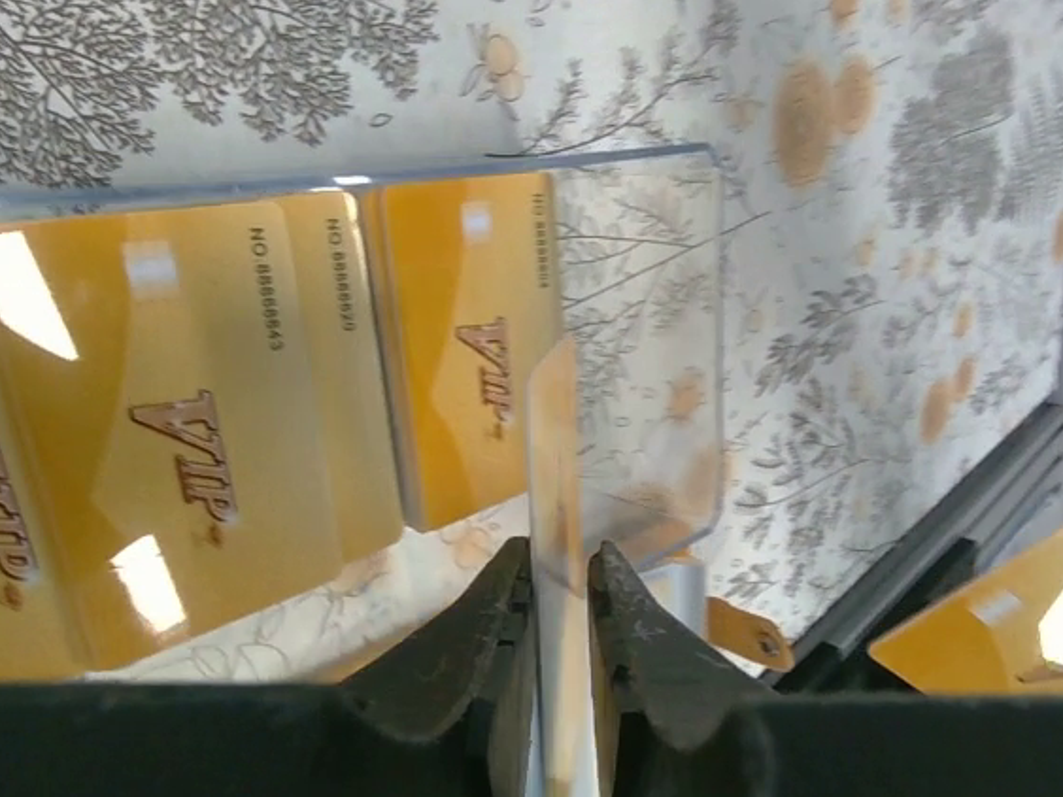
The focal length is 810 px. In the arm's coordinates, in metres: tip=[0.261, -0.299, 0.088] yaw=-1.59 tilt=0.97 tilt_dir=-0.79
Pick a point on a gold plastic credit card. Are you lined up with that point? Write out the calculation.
Gold plastic credit card: at (142, 305)
Spot straight below the gripper: (368, 487)
Offset right in the image ≈ -0.046 m
Offset up in the image ≈ 0.045 m
Image right, in the arm's axes = (cos(yaw), sin(yaw)) = (cos(-1.59), sin(-1.59)) = (-0.019, -1.000)
Image up, in the arm's axes = (-sin(yaw), cos(yaw)) = (1.000, -0.019)
Move = offset right × image right + offset up × image up = -0.046 × (-0.019, -1.000) + 0.045 × (1.000, -0.019) = (0.046, 0.045) m
New position = tip + move = (0.261, -0.299) + (0.046, 0.045) = (0.307, -0.254) m
Length of the move = √(0.046² + 0.045²) = 0.064 m
Lined up (within 0.02 m)? 0.064 ≥ 0.02, so no
